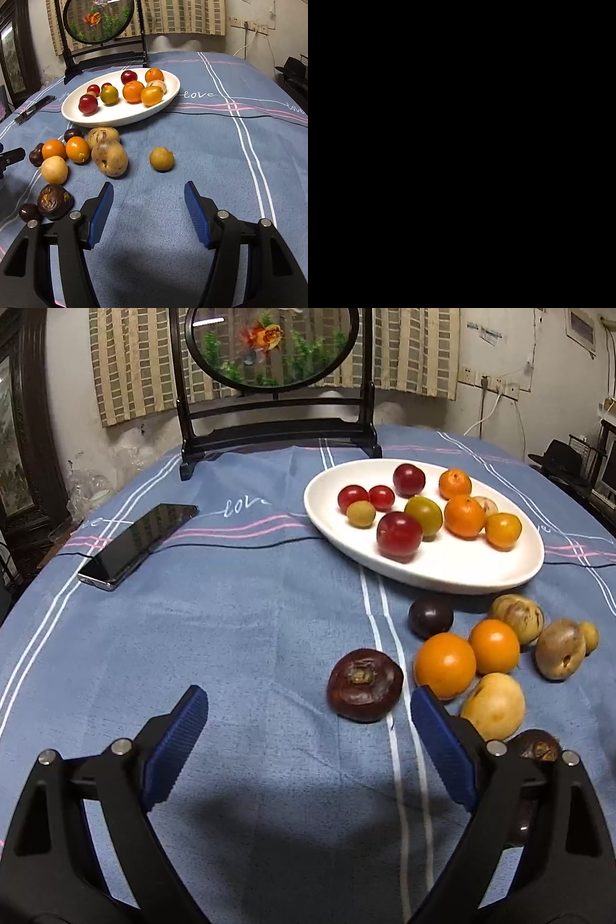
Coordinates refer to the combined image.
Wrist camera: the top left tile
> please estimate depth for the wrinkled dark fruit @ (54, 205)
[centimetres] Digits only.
13.2
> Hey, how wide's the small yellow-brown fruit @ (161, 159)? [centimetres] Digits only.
2.9
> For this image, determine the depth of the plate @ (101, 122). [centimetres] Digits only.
21.5
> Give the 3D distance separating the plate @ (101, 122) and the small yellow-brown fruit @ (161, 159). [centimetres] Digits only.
10.6
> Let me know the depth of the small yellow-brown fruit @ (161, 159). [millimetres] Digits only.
168
